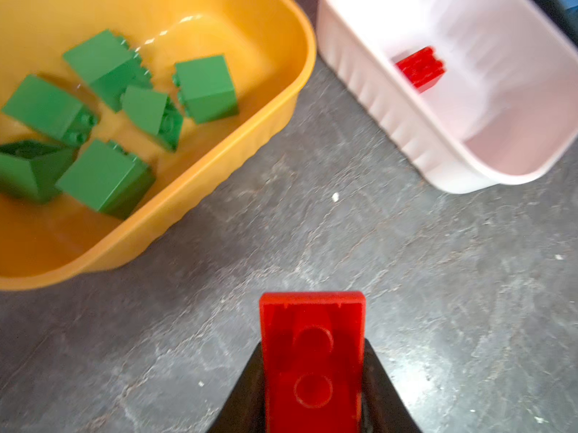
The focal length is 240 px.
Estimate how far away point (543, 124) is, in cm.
23.0
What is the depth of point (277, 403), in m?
0.070
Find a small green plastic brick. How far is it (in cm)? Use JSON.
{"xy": [41, 105], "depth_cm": 17.2}
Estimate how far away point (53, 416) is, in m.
0.161
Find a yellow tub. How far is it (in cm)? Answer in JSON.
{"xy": [33, 245], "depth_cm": 15.9}
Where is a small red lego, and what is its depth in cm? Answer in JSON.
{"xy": [421, 67], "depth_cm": 24.0}
